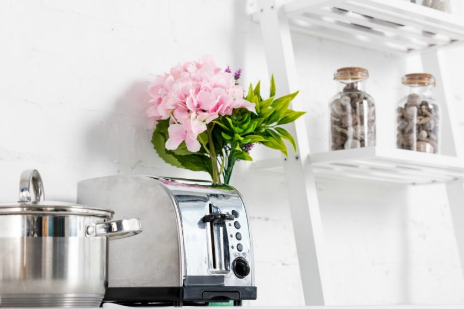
At what distance from the camera does the clear glass vase @ x=351, y=111 appear (metres)? Answer: 2.08
Quick one: depth of the point at x=339, y=40 (metres)? Answer: 2.33
distance camera the toaster lever
I need it in metres. Answer: 1.68
How much deeper does the point at x=330, y=23 sit in the image than the stainless steel toaster @ x=175, y=240 (metres)? Answer: 0.57
what depth is the black plastic toaster base at
I need it in metres. Answer: 1.62
Can you tell how far the cork jar lid @ x=351, y=73 is from the camera (metres)? Answer: 2.09
